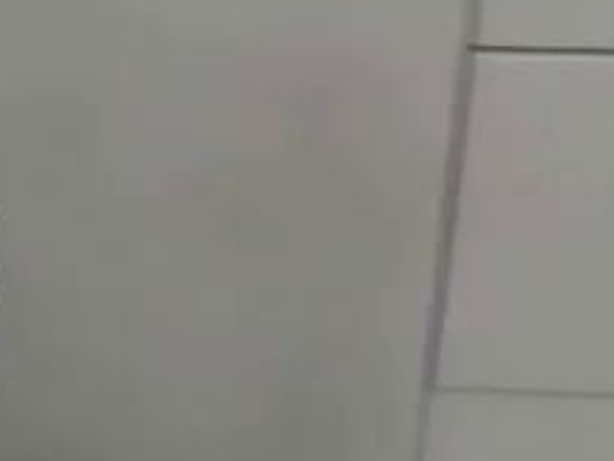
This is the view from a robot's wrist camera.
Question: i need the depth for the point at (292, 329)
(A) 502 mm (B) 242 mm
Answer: (A)

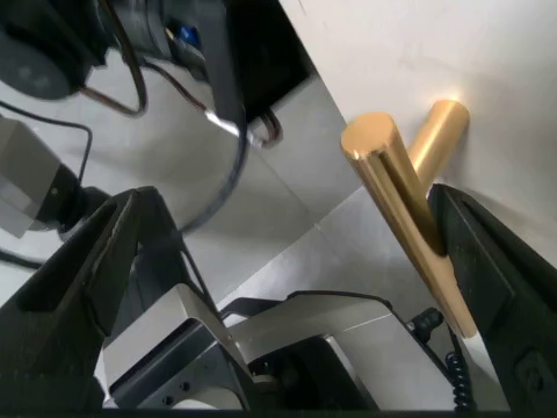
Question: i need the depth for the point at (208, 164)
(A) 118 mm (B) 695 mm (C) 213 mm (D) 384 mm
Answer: (B)

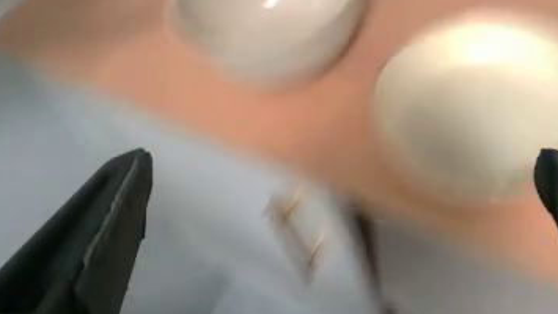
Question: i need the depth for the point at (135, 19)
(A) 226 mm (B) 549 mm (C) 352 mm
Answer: (B)

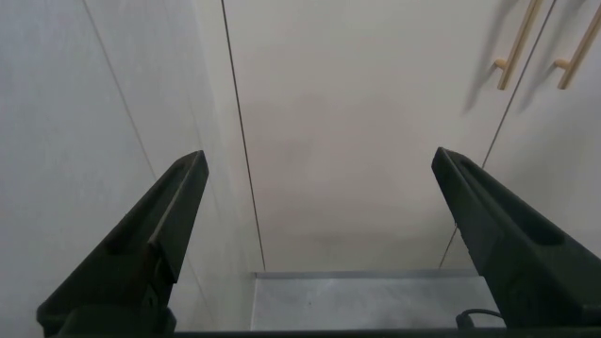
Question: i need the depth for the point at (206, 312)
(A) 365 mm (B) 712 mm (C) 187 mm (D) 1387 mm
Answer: (A)

